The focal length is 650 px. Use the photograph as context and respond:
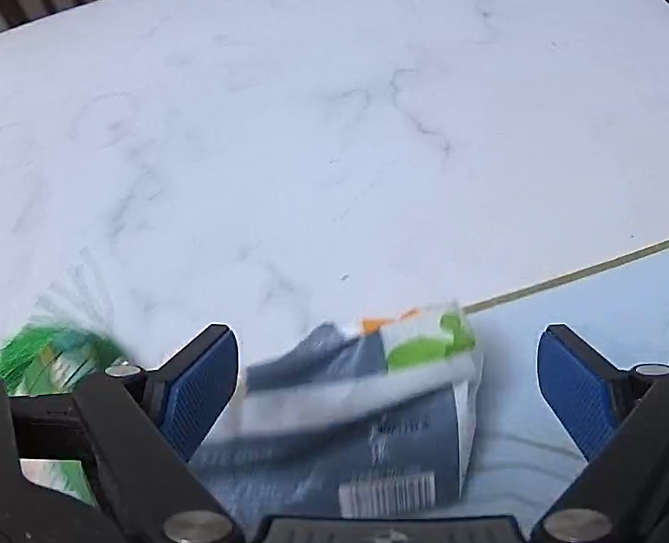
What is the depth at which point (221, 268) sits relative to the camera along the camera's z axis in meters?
0.293

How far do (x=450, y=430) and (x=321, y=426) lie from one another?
44 mm

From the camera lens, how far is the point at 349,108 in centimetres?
32.9

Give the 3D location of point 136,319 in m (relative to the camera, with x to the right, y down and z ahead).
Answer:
(-0.090, 0.024, 0.287)

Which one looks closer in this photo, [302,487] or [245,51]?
[302,487]

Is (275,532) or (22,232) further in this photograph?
(22,232)

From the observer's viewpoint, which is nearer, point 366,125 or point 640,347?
point 640,347

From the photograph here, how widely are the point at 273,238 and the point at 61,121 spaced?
0.169 meters

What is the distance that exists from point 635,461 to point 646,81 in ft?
0.984

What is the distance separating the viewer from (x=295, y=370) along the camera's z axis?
0.644ft

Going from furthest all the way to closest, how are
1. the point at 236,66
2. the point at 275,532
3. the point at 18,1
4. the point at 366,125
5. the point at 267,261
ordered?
the point at 18,1
the point at 236,66
the point at 366,125
the point at 267,261
the point at 275,532

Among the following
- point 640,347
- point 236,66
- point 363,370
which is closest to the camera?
point 363,370

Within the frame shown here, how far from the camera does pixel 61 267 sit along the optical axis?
1.012 ft

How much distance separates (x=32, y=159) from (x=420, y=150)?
0.737 feet

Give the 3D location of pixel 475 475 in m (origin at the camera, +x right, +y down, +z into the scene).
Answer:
(0.051, 0.077, 0.231)

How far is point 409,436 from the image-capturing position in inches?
8.33

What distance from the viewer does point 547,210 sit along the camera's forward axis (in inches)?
11.07

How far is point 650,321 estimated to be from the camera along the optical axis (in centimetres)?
24.7

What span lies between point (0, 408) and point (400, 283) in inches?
8.22

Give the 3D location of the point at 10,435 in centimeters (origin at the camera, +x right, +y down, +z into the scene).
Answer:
(-4.2, 2.2, 7.5)

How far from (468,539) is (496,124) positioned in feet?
0.916

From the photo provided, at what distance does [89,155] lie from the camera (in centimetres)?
34.3

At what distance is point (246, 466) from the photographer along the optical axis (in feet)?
0.672
